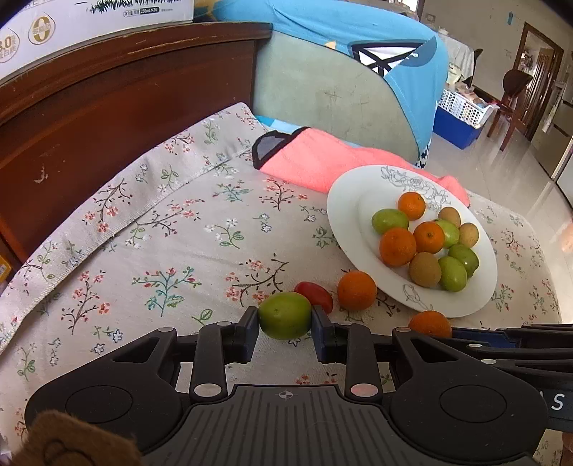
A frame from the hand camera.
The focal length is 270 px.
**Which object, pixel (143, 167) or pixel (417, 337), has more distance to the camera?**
Probably pixel (143, 167).

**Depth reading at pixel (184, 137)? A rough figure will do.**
11 inches, roughly.

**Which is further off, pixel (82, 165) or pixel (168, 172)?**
My answer is pixel (168, 172).

